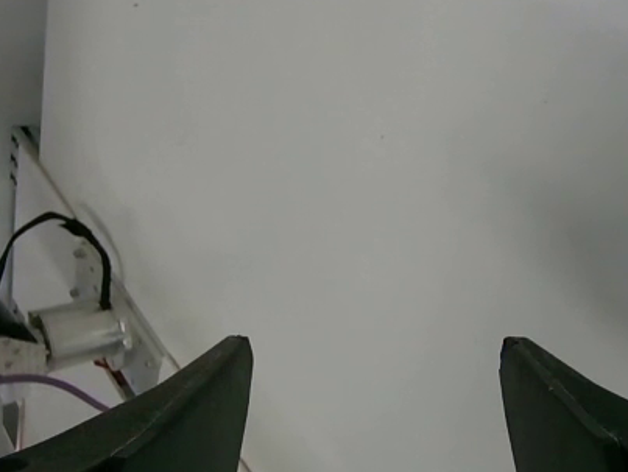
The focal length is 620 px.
* **farther from camera (the spot at pixel (276, 268) vs the spot at pixel (141, 89)):** The spot at pixel (141, 89).
* **nearer item, the spot at pixel (462, 55) vs the spot at pixel (356, 95):** The spot at pixel (462, 55).
* **range to the spot at pixel (69, 195):** 29.5 in.
